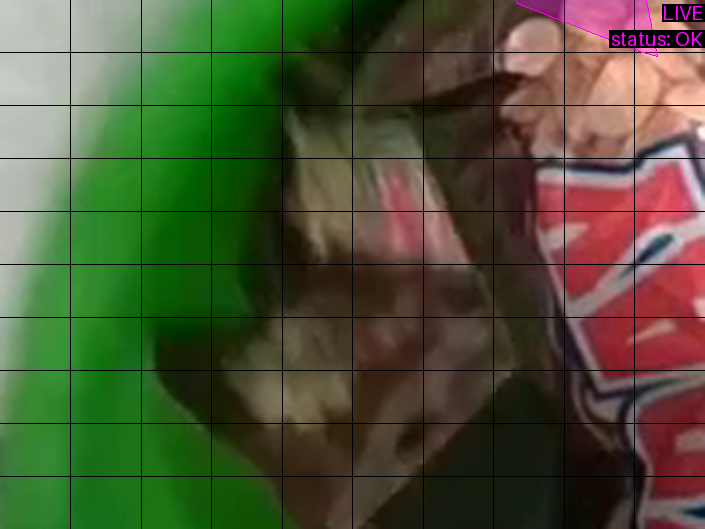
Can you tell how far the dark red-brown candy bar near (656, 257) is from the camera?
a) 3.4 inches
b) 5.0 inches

a)

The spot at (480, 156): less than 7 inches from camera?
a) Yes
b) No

a)

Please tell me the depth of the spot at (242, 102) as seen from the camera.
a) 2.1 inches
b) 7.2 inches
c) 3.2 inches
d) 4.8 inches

d)

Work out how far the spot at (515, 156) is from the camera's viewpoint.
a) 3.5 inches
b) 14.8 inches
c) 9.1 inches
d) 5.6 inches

a)

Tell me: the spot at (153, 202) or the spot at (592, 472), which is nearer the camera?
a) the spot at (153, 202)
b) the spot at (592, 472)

b)

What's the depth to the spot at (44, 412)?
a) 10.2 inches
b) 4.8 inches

b)

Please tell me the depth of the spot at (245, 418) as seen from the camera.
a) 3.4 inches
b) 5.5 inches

b)

